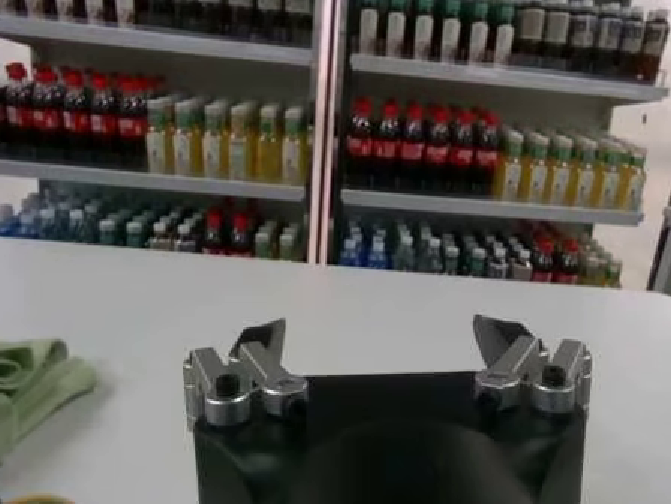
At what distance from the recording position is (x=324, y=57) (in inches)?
47.89

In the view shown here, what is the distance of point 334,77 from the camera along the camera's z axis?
1228 mm

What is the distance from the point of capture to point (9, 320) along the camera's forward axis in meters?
0.43

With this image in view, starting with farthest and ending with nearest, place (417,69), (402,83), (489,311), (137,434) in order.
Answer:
(402,83), (417,69), (489,311), (137,434)

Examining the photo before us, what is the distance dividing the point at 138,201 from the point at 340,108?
0.81 meters

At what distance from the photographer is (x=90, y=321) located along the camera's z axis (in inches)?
17.19

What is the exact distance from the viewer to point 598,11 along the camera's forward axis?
1263mm

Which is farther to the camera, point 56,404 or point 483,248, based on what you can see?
point 483,248

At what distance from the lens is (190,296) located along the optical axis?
0.50 metres

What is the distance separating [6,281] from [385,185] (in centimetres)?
102.9

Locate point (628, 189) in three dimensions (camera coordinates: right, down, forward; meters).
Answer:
(0.842, -0.179, 1.341)

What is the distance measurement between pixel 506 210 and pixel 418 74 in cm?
44.1

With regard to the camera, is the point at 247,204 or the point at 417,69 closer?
the point at 417,69

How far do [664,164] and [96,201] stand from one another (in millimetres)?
1759

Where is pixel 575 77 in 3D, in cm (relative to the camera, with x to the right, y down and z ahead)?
(64.7, -47.1, 127.2)

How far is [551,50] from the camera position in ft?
4.26

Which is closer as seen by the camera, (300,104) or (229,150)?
(229,150)

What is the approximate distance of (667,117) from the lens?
1.42 metres

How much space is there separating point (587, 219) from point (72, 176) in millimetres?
1416

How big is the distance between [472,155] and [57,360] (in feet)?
3.97

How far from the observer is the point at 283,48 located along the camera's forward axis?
1.31m

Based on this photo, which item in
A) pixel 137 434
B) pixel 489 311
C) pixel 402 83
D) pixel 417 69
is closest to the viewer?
pixel 137 434

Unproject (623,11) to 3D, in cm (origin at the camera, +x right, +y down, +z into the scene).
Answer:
(78.1, -65.3, 126.2)
